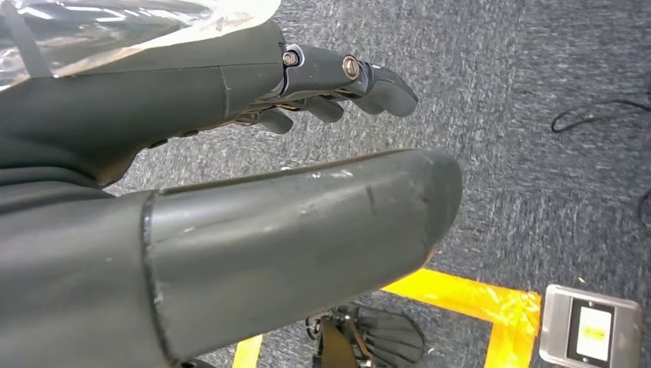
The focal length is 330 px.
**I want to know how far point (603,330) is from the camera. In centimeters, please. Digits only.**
51.2

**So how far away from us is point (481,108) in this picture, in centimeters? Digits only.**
65.7

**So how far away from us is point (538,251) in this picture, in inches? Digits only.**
22.3

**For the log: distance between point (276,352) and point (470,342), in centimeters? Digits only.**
41.2

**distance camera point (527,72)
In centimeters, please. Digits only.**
63.6

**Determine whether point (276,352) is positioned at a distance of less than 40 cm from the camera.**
No

